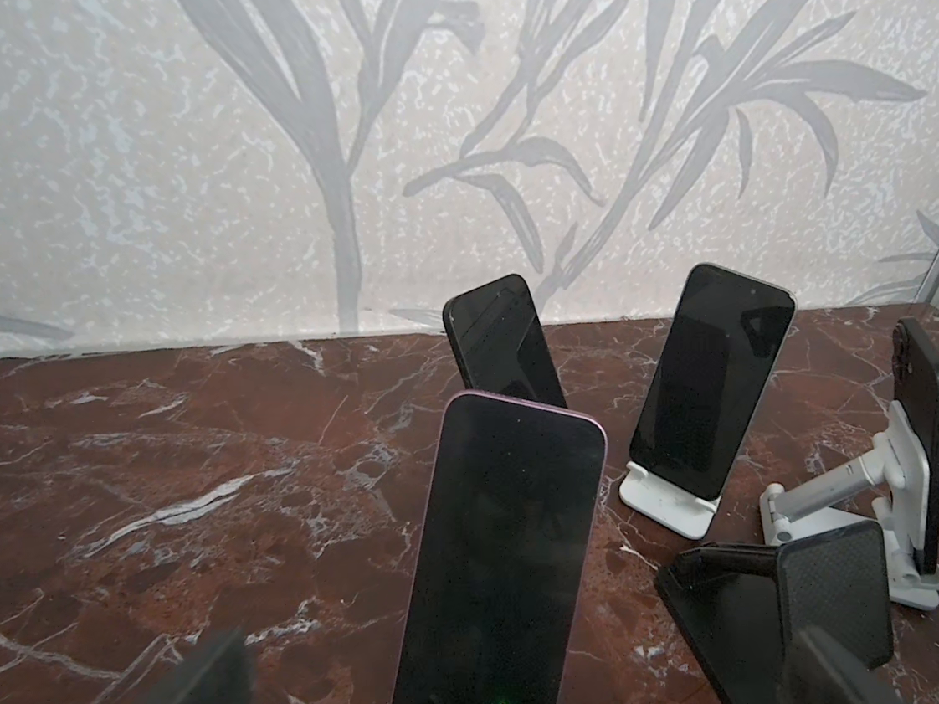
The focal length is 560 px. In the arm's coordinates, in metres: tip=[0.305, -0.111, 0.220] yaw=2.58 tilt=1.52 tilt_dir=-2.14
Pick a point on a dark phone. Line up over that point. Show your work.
Dark phone: pixel (491, 317)
Spot straight below the gripper: below the picture
Gap right in the picture ≈ -0.009 m
Gap up in the picture ≈ 0.239 m
Picture right, in the arm's axes = (cos(yaw), sin(yaw)) = (cos(2.58), sin(2.58)) = (-0.846, 0.533)
Picture up, in the arm's axes = (-sin(yaw), cos(yaw)) = (-0.533, -0.846)
Move = gap right × picture right + gap up × picture up = -0.009 × (-0.846, 0.533) + 0.239 × (-0.533, -0.846) = (-0.120, -0.207) m
Goal = tip + move = (0.305, -0.111) + (-0.120, -0.207) = (0.185, -0.318) m
Distance to move = √((-0.120)² + (-0.207)²) = 0.239 m
Lined up to begin with (within 0.02 m)? 0.239 ≥ 0.02, so no
